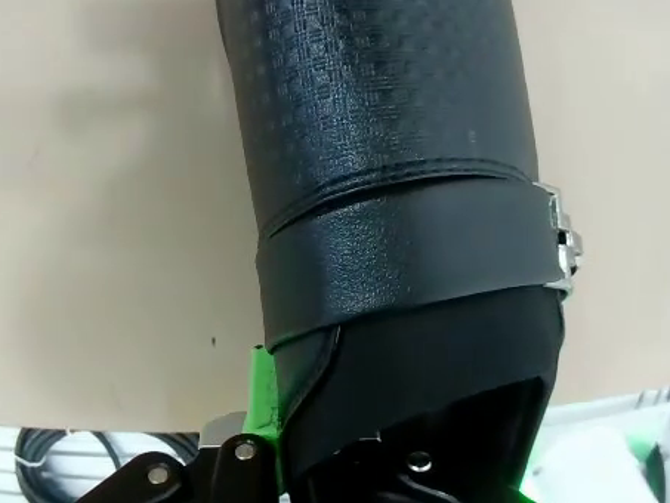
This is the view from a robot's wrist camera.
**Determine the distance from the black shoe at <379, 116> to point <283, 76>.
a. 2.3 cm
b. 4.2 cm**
a. 2.3 cm

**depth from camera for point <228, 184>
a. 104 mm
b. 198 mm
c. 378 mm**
b. 198 mm

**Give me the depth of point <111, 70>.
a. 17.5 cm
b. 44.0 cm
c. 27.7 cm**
a. 17.5 cm

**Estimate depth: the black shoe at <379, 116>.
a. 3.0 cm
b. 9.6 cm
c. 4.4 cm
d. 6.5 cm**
b. 9.6 cm

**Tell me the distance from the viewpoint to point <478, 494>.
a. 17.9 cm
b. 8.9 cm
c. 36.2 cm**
b. 8.9 cm

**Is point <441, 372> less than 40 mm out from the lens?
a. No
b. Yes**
a. No

